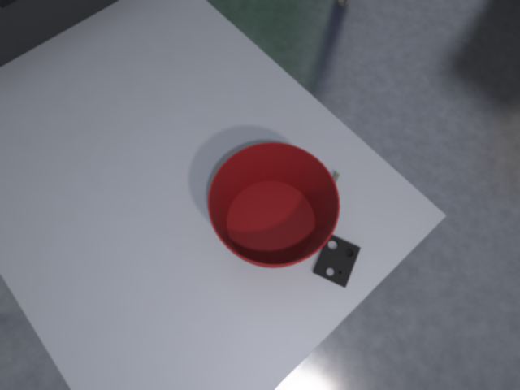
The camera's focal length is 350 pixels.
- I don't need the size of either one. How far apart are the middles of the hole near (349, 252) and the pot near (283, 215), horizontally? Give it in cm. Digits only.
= 18.7
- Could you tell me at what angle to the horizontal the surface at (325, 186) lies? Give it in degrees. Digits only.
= 82
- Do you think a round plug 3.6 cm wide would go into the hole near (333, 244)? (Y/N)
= N
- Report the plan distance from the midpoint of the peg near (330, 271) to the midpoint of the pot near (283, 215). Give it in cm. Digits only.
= 17.1
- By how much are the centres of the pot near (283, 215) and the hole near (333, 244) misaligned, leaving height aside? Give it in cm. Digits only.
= 14.9
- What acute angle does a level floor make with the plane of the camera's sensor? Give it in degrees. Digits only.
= 21
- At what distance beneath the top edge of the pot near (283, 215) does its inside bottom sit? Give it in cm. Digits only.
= 14.2
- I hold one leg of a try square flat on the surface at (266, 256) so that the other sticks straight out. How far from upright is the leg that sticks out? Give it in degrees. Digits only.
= 0
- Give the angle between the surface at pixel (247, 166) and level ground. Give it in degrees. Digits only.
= 81
